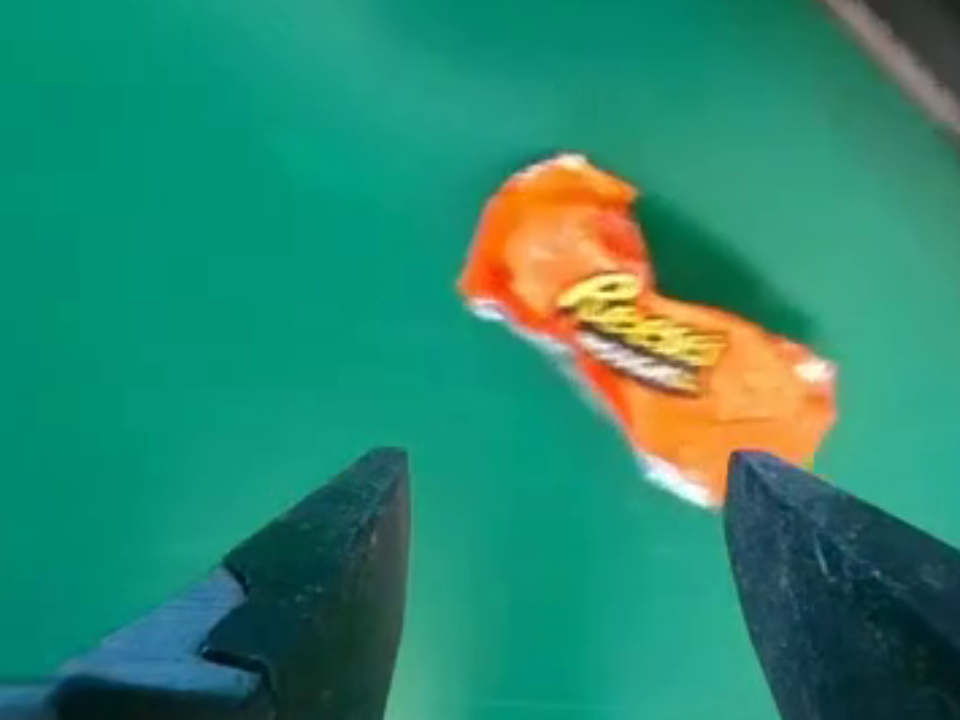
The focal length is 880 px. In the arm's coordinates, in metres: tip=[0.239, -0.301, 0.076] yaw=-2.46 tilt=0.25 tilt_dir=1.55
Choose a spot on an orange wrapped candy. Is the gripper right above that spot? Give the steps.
Orange wrapped candy: pixel (644, 355)
Spot straight below the gripper: (613, 309)
Gap right in the picture ≈ 0.005 m
Gap up in the picture ≈ -0.008 m
Picture right, in the arm's axes = (cos(yaw), sin(yaw)) = (cos(-2.46), sin(-2.46)) = (-0.777, -0.630)
Picture up, in the arm's axes = (-sin(yaw), cos(yaw)) = (0.630, -0.777)
Move = gap right × picture right + gap up × picture up = 0.005 × (-0.777, -0.630) + (-0.008) × (0.630, -0.777) = (-0.009, 0.003) m
Goal = tip + move = (0.239, -0.301) + (-0.009, 0.003) = (0.230, -0.298) m
Distance to move = √((-0.009)² + 0.003²) = 0.009 m
Lined up (within 0.02 m)? 0.009 < 0.02, so yes
